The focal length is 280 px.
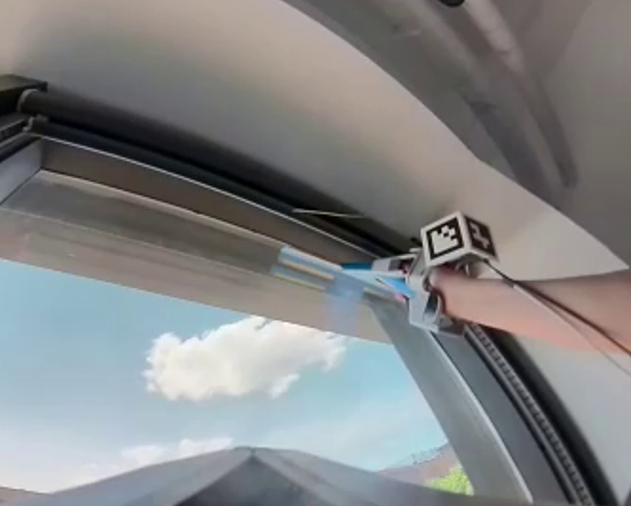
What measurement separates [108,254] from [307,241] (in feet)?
1.148

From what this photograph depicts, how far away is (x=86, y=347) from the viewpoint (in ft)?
0.893

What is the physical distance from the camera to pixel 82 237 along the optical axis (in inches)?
13.83

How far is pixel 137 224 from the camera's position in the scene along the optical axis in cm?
41.3

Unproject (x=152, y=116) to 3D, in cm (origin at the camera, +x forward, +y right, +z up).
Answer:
(41.7, -25.6, 24.0)

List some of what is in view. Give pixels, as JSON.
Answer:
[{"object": "squeegee", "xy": [336, 273]}]

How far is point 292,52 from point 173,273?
1.388ft

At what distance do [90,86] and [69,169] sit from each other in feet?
0.493

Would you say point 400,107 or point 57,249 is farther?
point 400,107

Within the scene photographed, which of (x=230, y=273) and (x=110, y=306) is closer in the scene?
(x=110, y=306)

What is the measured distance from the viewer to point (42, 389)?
205mm

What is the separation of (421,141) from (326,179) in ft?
0.772

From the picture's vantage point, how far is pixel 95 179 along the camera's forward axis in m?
0.346

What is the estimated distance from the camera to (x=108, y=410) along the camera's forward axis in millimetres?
241

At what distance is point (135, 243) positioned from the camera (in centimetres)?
40.8

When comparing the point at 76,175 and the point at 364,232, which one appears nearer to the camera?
the point at 76,175

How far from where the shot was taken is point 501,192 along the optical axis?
24.46 inches

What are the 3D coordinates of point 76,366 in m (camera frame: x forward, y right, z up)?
(0.249, -0.285, -0.131)
